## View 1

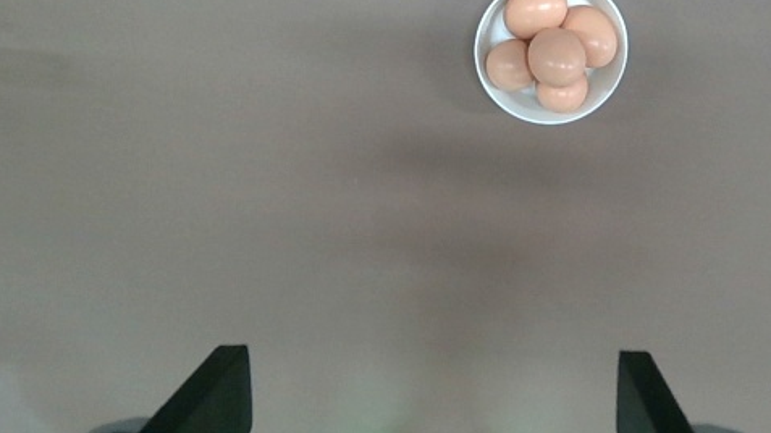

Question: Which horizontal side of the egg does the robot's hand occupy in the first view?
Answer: Left.

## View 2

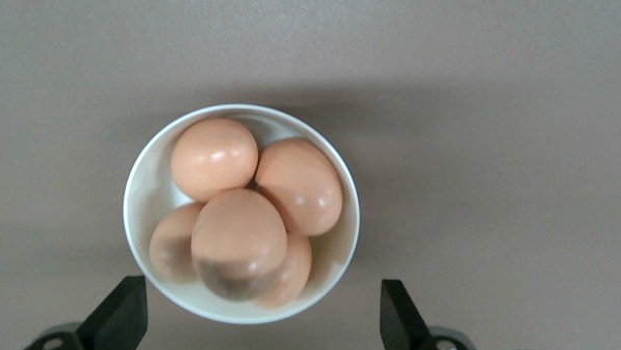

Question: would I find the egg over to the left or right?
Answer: Left.

